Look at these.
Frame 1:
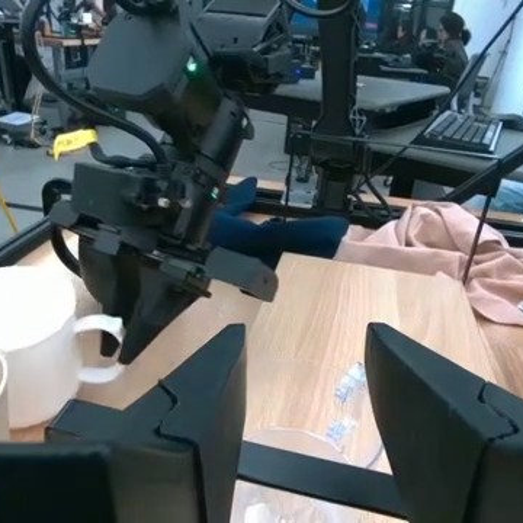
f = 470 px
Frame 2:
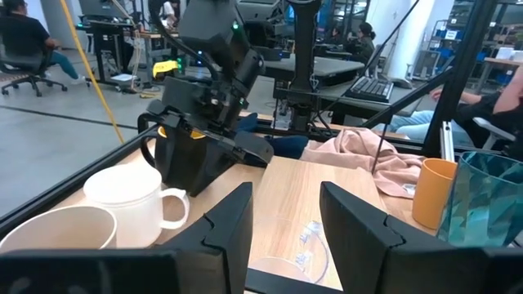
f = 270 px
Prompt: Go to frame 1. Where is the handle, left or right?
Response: left

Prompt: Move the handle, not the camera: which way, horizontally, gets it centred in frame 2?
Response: right

